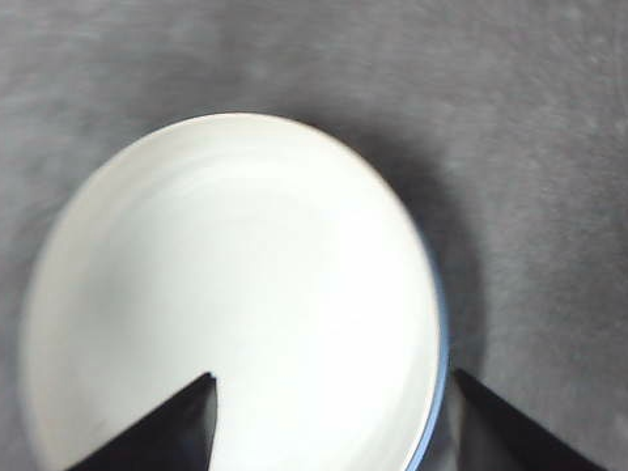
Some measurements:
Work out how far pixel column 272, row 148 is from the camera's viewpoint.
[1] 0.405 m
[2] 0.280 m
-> [2]
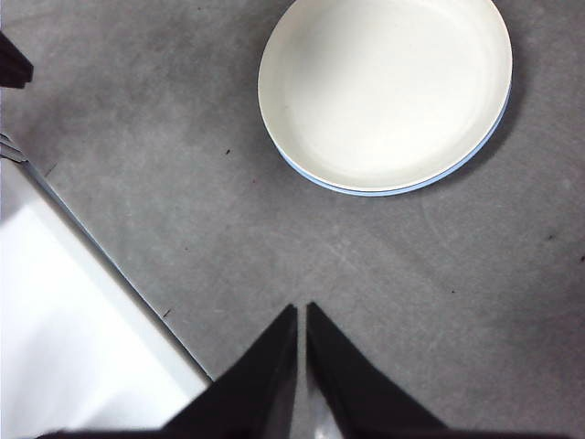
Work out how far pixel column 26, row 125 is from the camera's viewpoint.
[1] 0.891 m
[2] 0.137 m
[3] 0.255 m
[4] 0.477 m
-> [4]
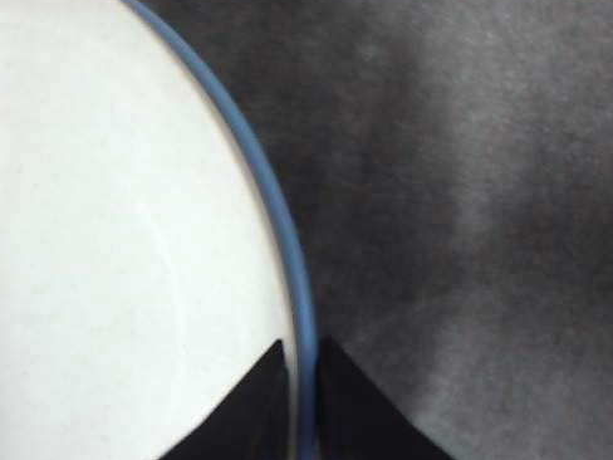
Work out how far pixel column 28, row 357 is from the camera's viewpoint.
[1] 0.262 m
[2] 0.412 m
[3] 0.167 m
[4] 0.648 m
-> [3]
